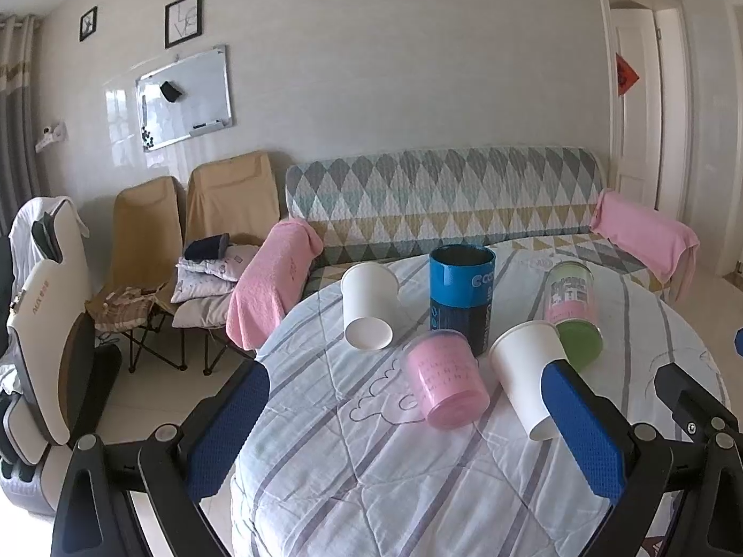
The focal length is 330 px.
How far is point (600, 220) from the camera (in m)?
1.446
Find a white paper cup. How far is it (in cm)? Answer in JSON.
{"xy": [370, 285], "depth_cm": 37.0}
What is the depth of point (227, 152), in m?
1.384
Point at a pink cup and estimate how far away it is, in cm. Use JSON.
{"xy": [441, 367], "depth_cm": 25.1}
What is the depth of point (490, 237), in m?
1.445
